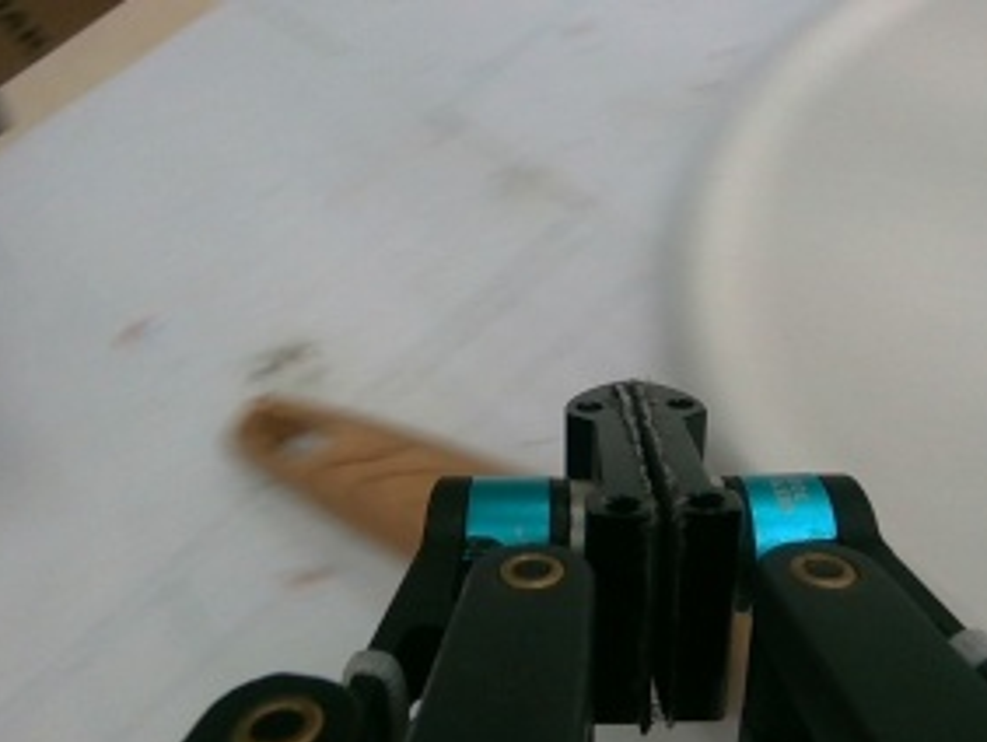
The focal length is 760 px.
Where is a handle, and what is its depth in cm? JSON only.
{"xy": [351, 474], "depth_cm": 15.7}
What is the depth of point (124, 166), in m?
0.25
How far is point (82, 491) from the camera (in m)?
0.18
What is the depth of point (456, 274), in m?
0.18
